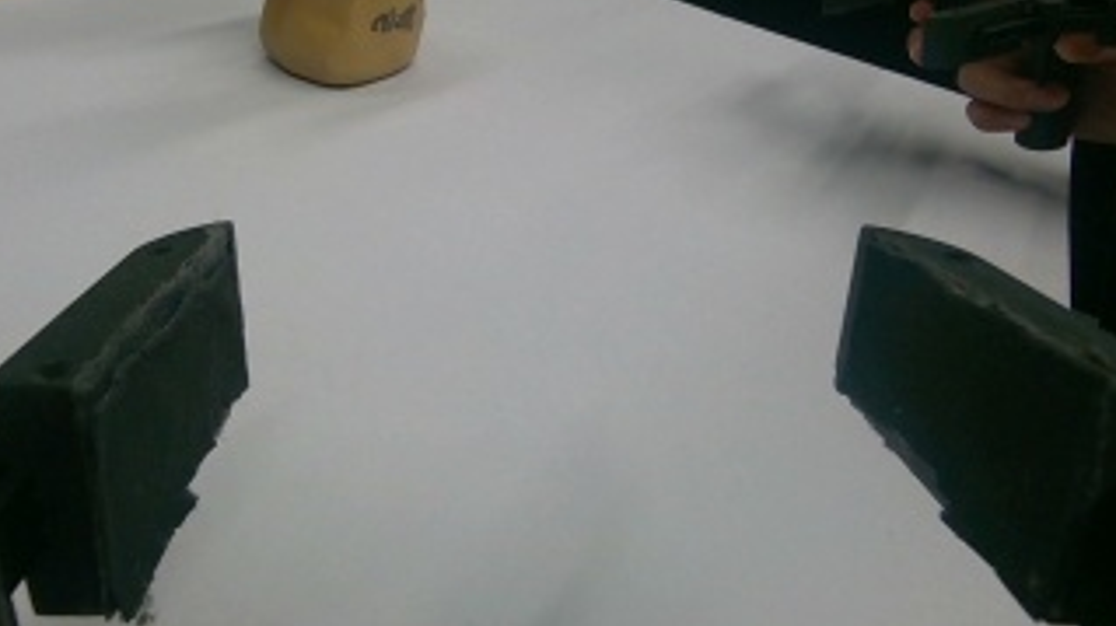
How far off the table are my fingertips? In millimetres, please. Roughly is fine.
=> 97
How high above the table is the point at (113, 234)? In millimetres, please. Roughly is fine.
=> 0
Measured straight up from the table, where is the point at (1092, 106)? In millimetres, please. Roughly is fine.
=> 53
